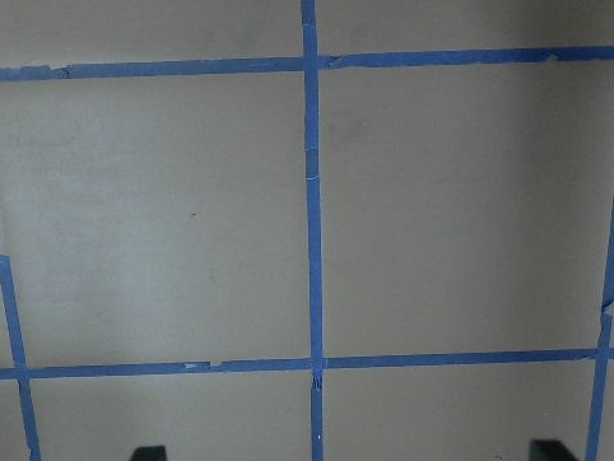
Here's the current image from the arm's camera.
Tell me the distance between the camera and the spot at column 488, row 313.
The photo places the spot at column 488, row 313 at a depth of 48.3 centimetres.
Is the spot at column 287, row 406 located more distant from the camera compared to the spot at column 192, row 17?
yes
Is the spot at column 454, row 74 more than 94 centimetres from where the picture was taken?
no
